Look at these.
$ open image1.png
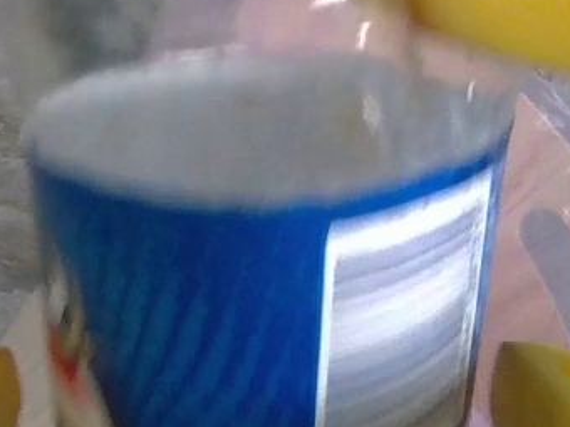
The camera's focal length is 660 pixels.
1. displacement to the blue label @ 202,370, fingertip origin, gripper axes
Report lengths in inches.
Left by 0.2 inches, up by 0.9 inches, back by 0.8 inches.
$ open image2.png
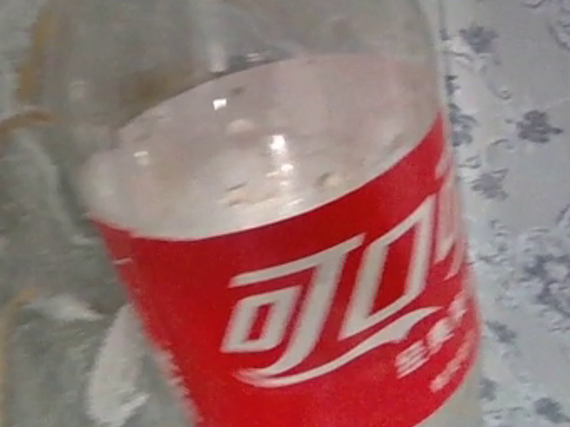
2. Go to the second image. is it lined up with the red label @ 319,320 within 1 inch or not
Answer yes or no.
Yes.
